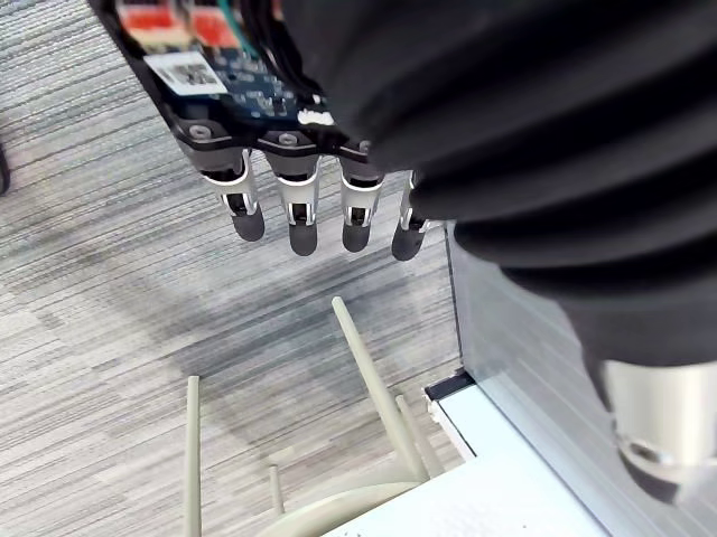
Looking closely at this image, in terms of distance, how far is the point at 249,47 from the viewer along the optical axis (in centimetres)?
9.2

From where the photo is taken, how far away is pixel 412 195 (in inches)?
3.24

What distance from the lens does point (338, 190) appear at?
0.641 meters

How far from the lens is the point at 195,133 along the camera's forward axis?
0.105 meters

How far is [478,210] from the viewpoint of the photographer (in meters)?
0.068

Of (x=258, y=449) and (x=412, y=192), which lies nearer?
(x=412, y=192)

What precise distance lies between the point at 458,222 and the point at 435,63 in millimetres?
35

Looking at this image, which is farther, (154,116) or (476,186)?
(154,116)

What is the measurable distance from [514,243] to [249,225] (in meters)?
0.138

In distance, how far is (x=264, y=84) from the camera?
102 mm

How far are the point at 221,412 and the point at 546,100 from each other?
92.2cm

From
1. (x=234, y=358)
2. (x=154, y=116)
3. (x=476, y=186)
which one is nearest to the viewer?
(x=476, y=186)

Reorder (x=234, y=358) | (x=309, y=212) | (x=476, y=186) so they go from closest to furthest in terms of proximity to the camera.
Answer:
(x=476, y=186) < (x=309, y=212) < (x=234, y=358)

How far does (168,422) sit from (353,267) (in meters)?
0.552

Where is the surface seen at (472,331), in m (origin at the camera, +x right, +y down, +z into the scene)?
(0.270, 0.136, 0.874)

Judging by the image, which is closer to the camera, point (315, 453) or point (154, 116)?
point (154, 116)

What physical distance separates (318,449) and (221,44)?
1107 millimetres

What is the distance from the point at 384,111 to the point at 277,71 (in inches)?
2.03

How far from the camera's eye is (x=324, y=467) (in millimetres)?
1092

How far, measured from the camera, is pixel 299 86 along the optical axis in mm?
97

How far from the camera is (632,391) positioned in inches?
2.89

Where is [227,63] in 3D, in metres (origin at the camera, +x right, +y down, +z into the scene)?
(-0.039, -0.061, 0.096)

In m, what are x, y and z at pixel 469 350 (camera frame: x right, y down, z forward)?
(0.277, 0.194, 0.915)
